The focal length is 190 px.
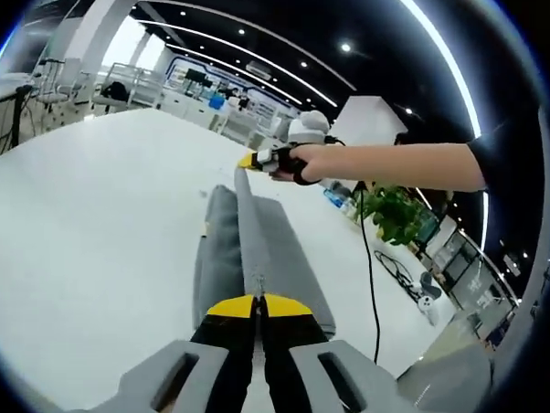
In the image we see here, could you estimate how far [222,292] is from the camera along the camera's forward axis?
0.204 m

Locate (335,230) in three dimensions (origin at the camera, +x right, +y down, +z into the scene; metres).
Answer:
(0.216, 0.085, 0.662)

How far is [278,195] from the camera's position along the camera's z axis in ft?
2.125

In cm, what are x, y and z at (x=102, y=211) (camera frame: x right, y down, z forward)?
(-23.1, 0.6, 18.4)

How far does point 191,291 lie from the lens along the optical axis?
0.186 metres

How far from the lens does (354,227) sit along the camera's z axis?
87.5 centimetres

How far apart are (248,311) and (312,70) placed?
5.135m

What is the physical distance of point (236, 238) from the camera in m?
0.308

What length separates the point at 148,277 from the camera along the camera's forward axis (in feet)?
0.541

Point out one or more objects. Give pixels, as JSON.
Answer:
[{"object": "gray towel", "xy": [255, 251]}, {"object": "white bench", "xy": [90, 214]}]

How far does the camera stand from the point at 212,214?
0.336 metres

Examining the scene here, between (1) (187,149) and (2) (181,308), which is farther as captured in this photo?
(1) (187,149)

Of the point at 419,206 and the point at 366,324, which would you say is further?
the point at 419,206

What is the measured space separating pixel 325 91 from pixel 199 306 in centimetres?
570.5

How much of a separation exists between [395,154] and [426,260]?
3.448m

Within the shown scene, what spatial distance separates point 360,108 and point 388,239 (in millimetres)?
3550

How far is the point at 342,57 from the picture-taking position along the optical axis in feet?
8.561

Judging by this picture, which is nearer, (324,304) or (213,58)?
(324,304)
